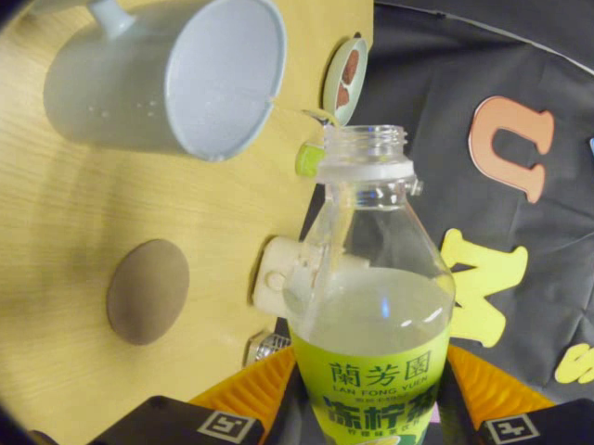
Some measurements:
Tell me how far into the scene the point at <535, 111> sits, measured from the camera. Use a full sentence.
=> In camera coordinates, the point at <535, 111> has a depth of 59.1 centimeters.
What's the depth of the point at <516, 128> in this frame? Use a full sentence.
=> In this image, the depth of the point at <516, 128> is roughly 60.6 centimeters.
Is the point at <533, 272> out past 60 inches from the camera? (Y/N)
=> N
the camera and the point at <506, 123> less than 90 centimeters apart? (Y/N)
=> Y
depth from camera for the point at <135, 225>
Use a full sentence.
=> Looking through the camera, the point at <135, 225> is about 25.5 centimeters away.
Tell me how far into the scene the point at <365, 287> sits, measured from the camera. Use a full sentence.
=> The point at <365, 287> has a depth from the camera of 8.4 centimeters.
